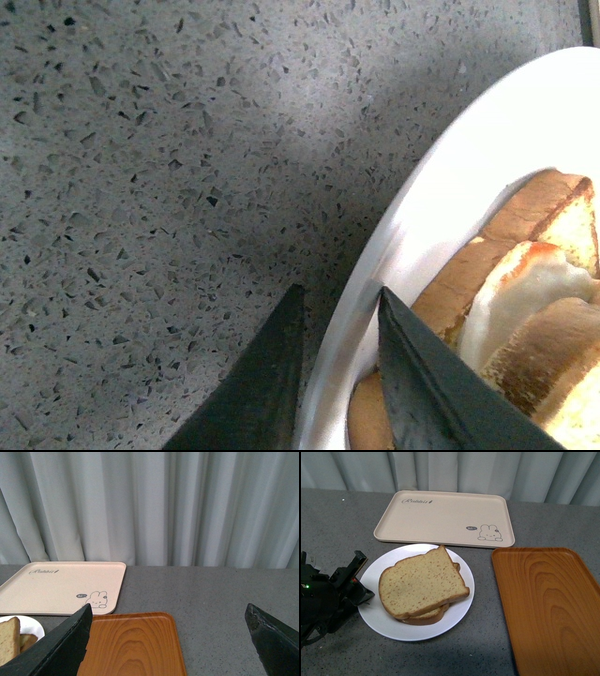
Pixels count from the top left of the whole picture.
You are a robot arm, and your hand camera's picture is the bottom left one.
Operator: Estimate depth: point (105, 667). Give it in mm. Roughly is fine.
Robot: approximately 361 mm
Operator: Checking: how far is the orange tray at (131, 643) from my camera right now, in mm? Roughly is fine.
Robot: approximately 407 mm
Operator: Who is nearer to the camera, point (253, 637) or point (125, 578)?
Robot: point (253, 637)
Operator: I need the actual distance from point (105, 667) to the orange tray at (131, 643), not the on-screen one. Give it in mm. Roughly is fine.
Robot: approximately 71 mm
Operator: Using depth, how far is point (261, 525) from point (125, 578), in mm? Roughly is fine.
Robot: approximately 491 mm
